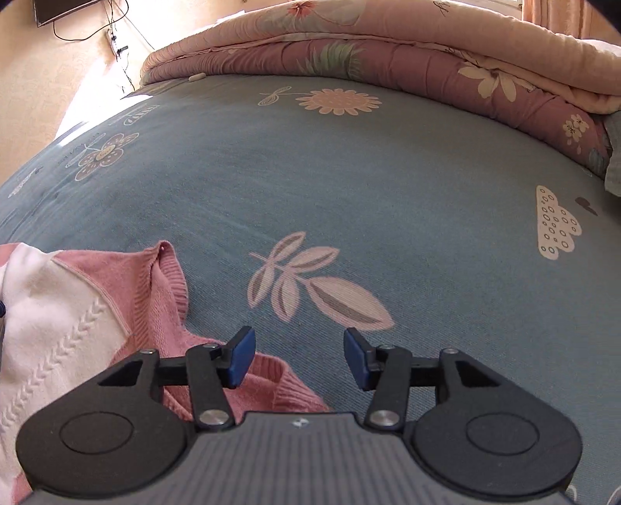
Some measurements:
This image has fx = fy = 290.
How far is the point at (304, 364) from me, looking through this camera? Report lengths in cm. Round it. Format: JSON
Answer: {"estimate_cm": 18}
The point at (398, 138) — depth? Report lengths in cm. Round it. Format: JSON
Answer: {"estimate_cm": 35}
So how far away from us is the point at (426, 397) in this picture? Report lengths in cm. Round it. Format: JSON
Answer: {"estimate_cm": 15}
Tell me the distance from the viewpoint to the point at (508, 82). Report lengths in cm. Round it. Format: JSON
Answer: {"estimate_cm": 34}
Is the point at (181, 160) or the point at (266, 305) the nearer one? Format: JSON
Answer: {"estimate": "point at (266, 305)"}
Find the depth of the point at (443, 56). Report lengths in cm. Round it. Format: JSON
Answer: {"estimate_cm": 40}
